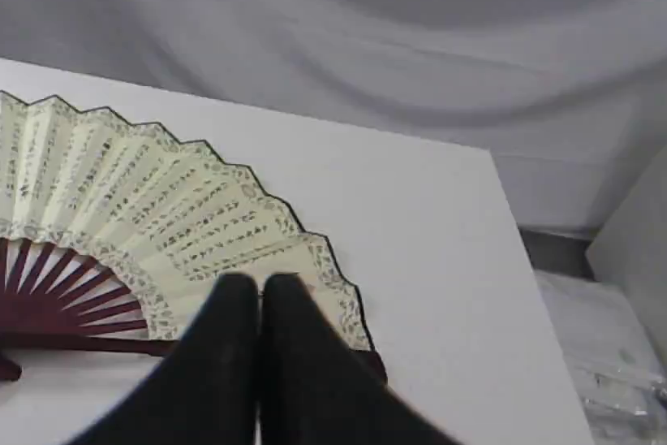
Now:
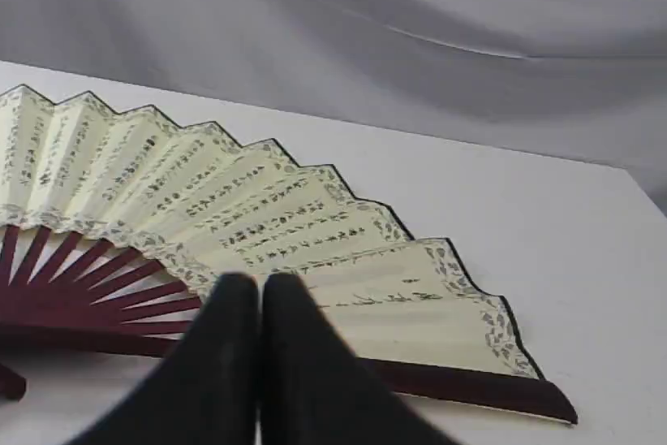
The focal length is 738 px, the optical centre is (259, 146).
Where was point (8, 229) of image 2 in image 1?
[0, 241]
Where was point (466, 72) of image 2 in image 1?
out of view
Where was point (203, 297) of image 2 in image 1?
[142, 300]
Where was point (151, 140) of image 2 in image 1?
[107, 143]
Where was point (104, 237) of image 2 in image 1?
[70, 247]
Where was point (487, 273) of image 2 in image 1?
[353, 260]
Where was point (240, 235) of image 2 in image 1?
[172, 240]
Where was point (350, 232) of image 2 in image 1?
[256, 230]
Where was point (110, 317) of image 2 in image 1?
[76, 320]
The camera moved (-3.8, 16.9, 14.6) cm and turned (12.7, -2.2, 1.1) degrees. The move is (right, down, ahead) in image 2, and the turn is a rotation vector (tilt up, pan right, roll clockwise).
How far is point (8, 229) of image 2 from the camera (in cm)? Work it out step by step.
Match in image 1: (0, 241)
Lens distortion: small
Without the rotation = (0, 241) rotated by (-12.7, 2.2, -1.1) degrees = (22, 418)
Disparity in y = 418 − 229 = 189 px
Pixels from centre = 418 − 146 = 272 px
Depth = (focal length × move down − pixels from centre × move ahead) / disparity = (738 × 16.9 − 272 × 14.6) / 189 = (12472.2 − 3971.2) / 189 = 8501 / 189 = 45.0 cm
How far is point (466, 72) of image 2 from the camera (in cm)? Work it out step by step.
Match in image 1: out of view, so can't triangulate
Depth ≈ 140.5 cm
